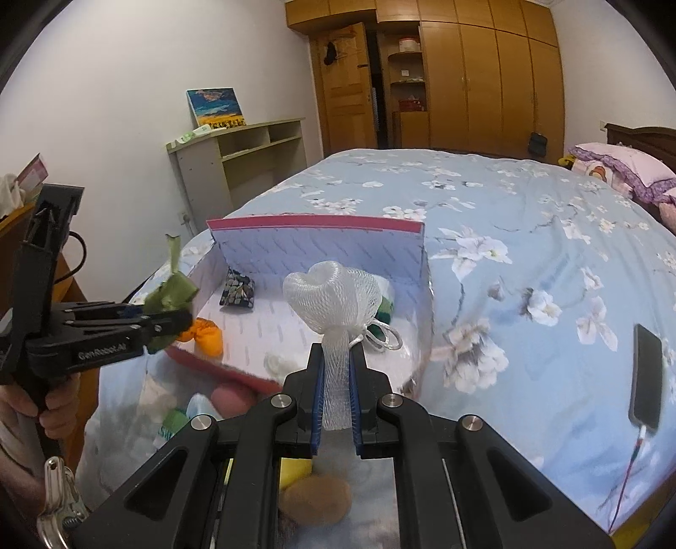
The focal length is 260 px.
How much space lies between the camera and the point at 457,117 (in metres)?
2.130

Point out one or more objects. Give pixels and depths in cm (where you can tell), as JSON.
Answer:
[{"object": "dark patterned pouch", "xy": [238, 290], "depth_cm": 29.6}, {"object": "phone", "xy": [646, 376]}, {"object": "yellow sponge", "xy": [296, 471], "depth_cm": 14.8}, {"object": "white mesh bath puff", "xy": [333, 291]}, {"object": "pink ball", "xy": [230, 399], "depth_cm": 19.4}]

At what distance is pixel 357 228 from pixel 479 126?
112.36 inches

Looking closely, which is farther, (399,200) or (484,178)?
(484,178)

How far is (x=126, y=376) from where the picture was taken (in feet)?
0.794

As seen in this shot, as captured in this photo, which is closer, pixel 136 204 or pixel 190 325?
pixel 190 325

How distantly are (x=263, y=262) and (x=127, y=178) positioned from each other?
135.2 cm

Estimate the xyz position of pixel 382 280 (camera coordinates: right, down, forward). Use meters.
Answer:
(0.044, -0.003, 0.259)

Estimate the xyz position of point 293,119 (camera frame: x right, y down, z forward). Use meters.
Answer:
(-0.366, -1.350, 1.819)

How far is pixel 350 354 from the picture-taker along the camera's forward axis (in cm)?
11.2

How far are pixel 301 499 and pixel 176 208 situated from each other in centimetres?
172.8

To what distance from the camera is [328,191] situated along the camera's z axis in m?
0.641

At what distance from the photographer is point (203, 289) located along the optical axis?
32.2cm

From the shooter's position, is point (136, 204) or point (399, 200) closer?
point (399, 200)

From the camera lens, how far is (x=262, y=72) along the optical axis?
1.813m

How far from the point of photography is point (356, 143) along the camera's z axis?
3022 millimetres

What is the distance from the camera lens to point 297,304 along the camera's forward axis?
0.137 metres

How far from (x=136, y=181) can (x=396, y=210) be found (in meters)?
1.432
